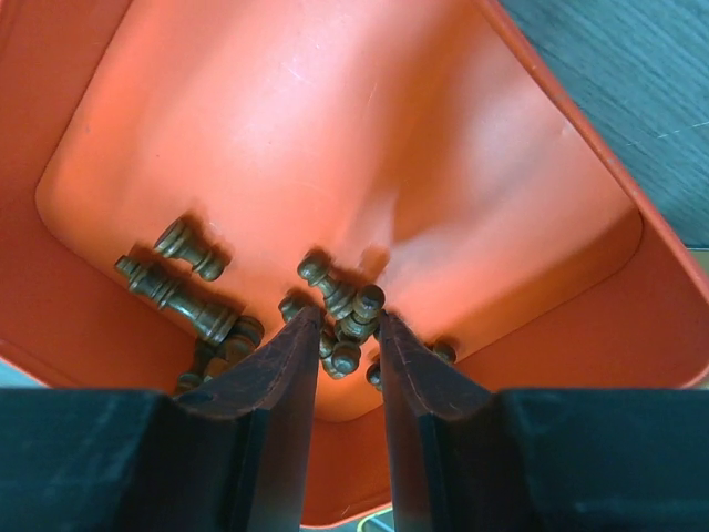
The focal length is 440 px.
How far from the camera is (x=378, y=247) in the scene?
172 millimetres

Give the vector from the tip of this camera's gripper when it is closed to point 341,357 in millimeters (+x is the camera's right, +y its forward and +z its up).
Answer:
(-3, 26, -19)

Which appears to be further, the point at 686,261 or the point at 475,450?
the point at 686,261

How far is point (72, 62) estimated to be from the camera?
129 millimetres

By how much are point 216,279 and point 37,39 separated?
0.350 ft

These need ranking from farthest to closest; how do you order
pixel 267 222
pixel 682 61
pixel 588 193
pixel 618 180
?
pixel 267 222 → pixel 588 193 → pixel 682 61 → pixel 618 180

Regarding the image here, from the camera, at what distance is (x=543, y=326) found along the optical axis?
0.17m

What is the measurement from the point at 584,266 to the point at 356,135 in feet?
0.32

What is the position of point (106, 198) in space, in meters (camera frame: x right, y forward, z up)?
(-0.101, 0.175, 0.027)

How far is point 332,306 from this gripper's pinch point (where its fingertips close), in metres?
0.03

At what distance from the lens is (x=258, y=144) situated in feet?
0.51

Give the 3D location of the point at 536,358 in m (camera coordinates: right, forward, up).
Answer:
(0.069, 0.165, -0.035)

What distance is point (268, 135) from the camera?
0.15 m

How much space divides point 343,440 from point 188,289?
0.355ft

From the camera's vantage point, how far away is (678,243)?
0.10m

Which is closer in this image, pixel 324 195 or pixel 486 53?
pixel 486 53

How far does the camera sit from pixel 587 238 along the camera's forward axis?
6.21 inches

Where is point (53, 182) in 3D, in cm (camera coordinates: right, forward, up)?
(-12.2, 17.3, 3.4)

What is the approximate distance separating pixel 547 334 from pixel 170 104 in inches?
6.45

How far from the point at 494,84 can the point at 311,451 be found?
0.18m

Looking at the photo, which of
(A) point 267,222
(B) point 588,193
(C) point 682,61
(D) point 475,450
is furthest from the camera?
(A) point 267,222

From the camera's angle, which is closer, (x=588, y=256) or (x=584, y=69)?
(x=584, y=69)

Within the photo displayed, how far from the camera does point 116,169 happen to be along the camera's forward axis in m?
0.17

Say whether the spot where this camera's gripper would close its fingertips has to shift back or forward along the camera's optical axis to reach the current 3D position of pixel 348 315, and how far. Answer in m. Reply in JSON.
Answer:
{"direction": "forward", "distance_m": 0.027}

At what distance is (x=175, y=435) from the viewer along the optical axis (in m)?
0.04

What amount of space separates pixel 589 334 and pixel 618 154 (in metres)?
0.06

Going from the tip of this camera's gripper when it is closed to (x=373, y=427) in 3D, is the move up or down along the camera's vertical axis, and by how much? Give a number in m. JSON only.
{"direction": "down", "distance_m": 0.062}
